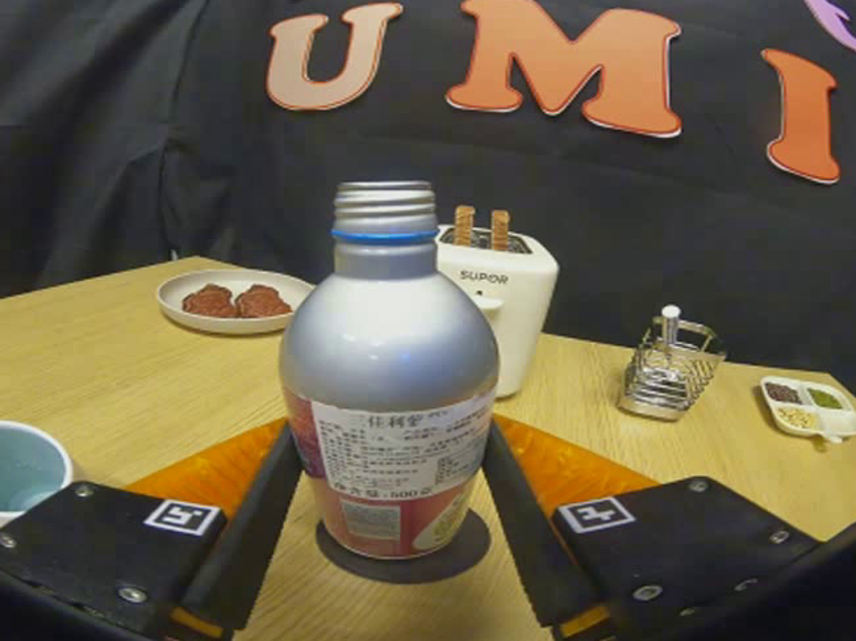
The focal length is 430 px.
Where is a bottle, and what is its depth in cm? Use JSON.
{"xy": [388, 378], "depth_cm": 10.3}
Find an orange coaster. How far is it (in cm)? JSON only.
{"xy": [579, 470], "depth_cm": 10.2}
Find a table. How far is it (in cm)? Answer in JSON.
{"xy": [79, 365], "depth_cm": 33.3}
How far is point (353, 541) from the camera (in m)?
0.136
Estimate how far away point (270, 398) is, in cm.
36.0
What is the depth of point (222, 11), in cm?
80.6
